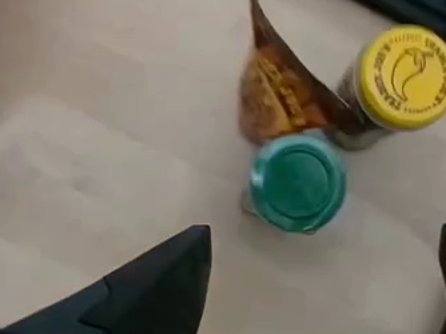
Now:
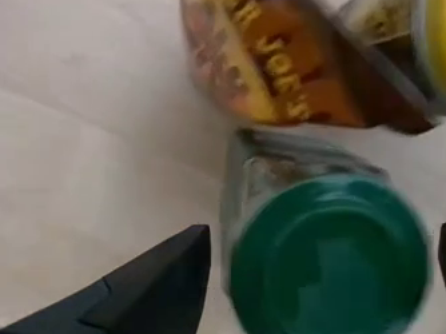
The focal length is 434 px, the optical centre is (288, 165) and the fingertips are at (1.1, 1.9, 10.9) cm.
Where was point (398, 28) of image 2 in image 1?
[349, 89]
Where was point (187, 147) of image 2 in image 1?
[230, 170]
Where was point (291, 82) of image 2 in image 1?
[296, 108]
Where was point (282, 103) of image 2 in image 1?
[293, 119]
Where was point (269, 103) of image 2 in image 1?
[287, 120]
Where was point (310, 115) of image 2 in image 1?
[305, 123]
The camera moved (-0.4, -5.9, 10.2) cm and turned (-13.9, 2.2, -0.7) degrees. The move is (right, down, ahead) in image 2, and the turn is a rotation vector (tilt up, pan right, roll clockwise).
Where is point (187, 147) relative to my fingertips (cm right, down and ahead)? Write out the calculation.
Match in image 1: (230, 170)
Lens distortion: small
With the camera's turn undone = (230, 170) rotated by (13.9, -2.2, 0.7) degrees = (212, 62)
Shift in y = 62 − 147 = -85 px
Pixels from centre = 62 − 165 = -103 px
Depth = (focal length × move down − pixels from centre × move ahead) ÷ shift = (434 × (-5.9) − (-103) × 10.2) ÷ (-85) = (-2560.6 − (-1050.6)) ÷ (-85) = -1510 ÷ (-85) = 17.8 cm
Right of the camera = (x − centre x) × depth ÷ focal length = (187 − 288) × 17.8 ÷ 434 = -4.1 cm
Down from the camera = (y − centre y) × depth ÷ focal length = (147 − 165) × 17.8 ÷ 434 = -0.7 cm
From the fingertips = (right, down, depth) − fingertips = (-4.1, -0.7, 17.8) − (1.1, 1.9, 10.9) = (-5.2, -2.6, 6.9) cm
Is that point where the fingertips would close? no
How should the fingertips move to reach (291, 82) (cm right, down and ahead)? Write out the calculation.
Match in image 1: (296, 108)
Lens distortion: small
With the camera's turn undone = (296, 108) rotated by (13.9, -2.2, 0.7) degrees = (281, -5)
Shift in y = -5 − 82 = -87 px
Pixels from centre = -5 − 165 = -170 px
Depth = (focal length × move down − pixels from centre × move ahead) ÷ shift = (434 × (-5.9) − (-170) × 10.2) ÷ (-87) = (-2560.6 − (-1734)) ÷ (-87) = -826.6 ÷ (-87) = 9.5 cm
Right of the camera = (x − centre x) × depth ÷ focal length = (291 − 288) × 9.5 ÷ 434 = 0.1 cm
Down from the camera = (y − centre y) × depth ÷ focal length = (82 − 165) × 9.5 ÷ 434 = -1.8 cm
From the fingertips = (right, down, depth) − fingertips = (0.1, -1.8, 9.5) − (1.1, 1.9, 10.9) = (-1.0, -3.7, -1.4) cm
Is that point where the fingertips would close? no
